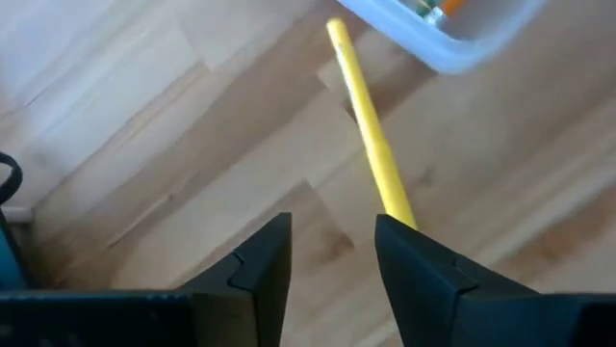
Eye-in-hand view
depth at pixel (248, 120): 0.180 meters
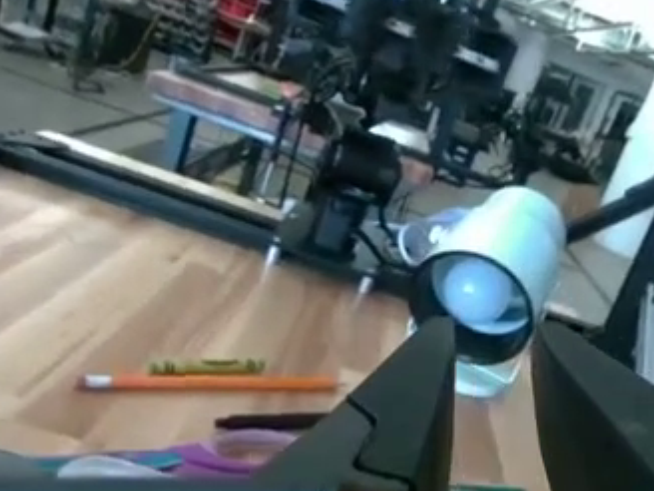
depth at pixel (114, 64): 5.050 meters
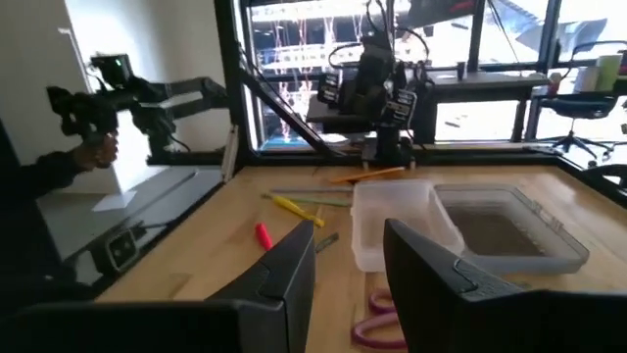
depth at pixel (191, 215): 0.561 meters
